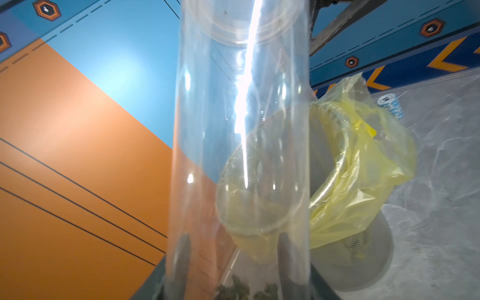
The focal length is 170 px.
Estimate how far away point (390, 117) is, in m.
0.207
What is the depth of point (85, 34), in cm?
42.4
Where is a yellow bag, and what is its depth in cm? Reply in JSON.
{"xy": [372, 145], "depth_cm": 17.5}
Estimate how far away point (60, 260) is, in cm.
38.8
